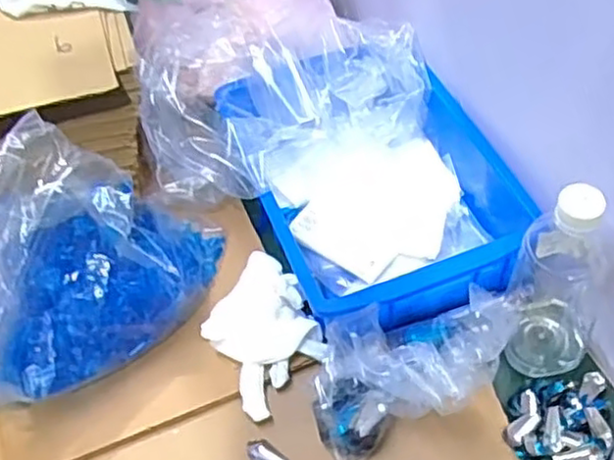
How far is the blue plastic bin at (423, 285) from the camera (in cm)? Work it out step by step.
Opposite edges: (309, 308), (504, 163)
Physical size ≈ 23.1 cm
Apparent size = √((504 - 309)² + (308 - 163)²) = 243 px
Focal length ≈ 700 px
Distance = focal length · physical size / apparent size = 700 · 23.1 / 243 = 66.5 cm
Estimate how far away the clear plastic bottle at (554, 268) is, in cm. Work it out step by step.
Opposite edges: (575, 182), (538, 377)
Physical size ≈ 15.6 cm
Apparent size = √((575 - 538)² + (377 - 182)²) = 198 px
Distance = focal length · physical size / apparent size = 700 · 15.6 / 198 = 55.2 cm
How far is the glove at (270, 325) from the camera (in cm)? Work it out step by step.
Opposite edges: (256, 250), (259, 422)
Physical size ≈ 14.6 cm
Apparent size = √((259 - 256)² + (422 - 250)²) = 172 px
Distance = focal length · physical size / apparent size = 700 · 14.6 / 172 = 59.4 cm
